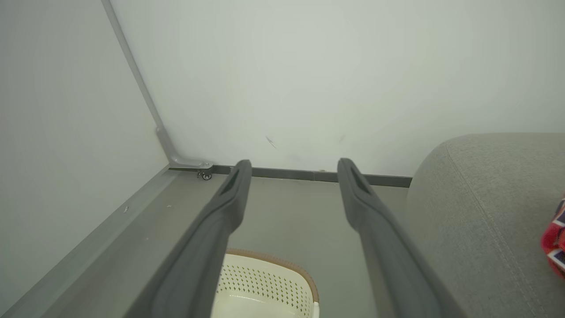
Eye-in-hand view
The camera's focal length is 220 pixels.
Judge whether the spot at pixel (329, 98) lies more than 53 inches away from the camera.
No
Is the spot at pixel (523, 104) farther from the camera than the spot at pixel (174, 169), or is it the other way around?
The spot at pixel (174, 169)
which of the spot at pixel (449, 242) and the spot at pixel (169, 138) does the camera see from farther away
The spot at pixel (169, 138)
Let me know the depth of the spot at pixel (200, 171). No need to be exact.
42 inches
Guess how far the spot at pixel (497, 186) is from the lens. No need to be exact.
13 inches
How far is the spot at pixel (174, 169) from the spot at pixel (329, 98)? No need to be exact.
32 inches
